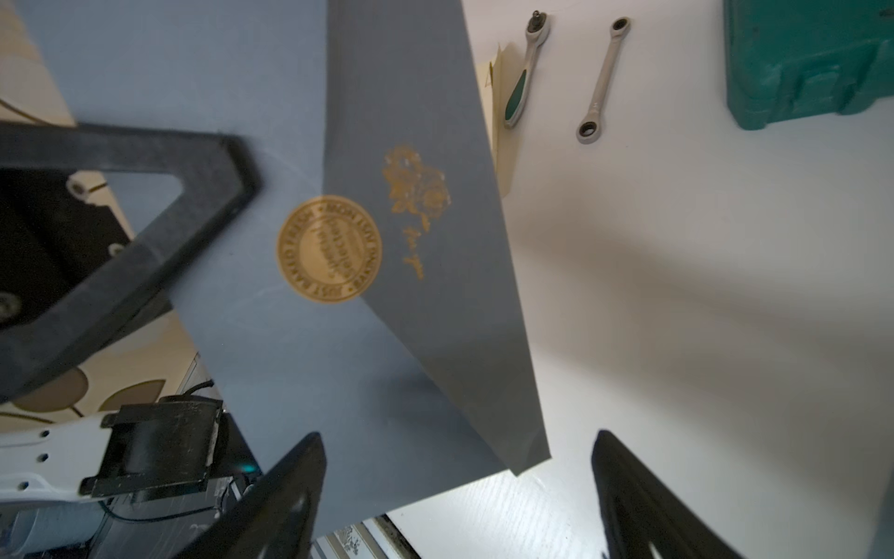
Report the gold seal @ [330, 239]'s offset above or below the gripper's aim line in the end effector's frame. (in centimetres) up 5.7
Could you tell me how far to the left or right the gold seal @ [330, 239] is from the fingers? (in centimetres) left 3.5
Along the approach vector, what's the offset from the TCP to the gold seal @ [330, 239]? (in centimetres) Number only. 2.0
